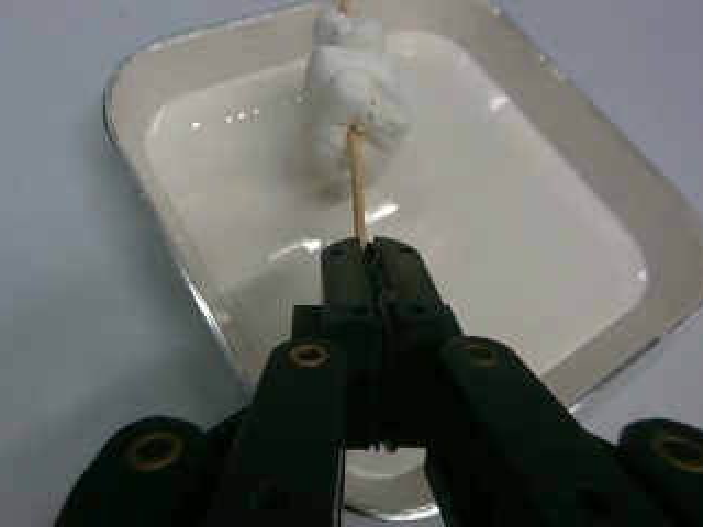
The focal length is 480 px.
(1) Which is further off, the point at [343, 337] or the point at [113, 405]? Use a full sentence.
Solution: In terms of distance to the camera, between the point at [343, 337] and the point at [113, 405] the larger belongs to the point at [113, 405].
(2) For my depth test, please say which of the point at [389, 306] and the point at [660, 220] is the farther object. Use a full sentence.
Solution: Of the point at [389, 306] and the point at [660, 220], the camera is farther from the point at [660, 220].
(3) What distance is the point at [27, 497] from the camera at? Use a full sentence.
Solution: The point at [27, 497] lies at roughly 10.1 cm from the camera.
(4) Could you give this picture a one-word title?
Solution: Skewered
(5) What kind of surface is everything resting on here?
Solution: A plain, pale grey surface
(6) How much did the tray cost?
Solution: I can't tell what the tray cost from the photo.
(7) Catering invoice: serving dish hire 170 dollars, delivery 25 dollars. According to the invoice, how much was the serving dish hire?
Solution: The serving dish hire was 170 dollars.
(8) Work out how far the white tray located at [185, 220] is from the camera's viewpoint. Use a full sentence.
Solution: From the viewpoint of this photo, the white tray located at [185, 220] is 13.9 cm away.
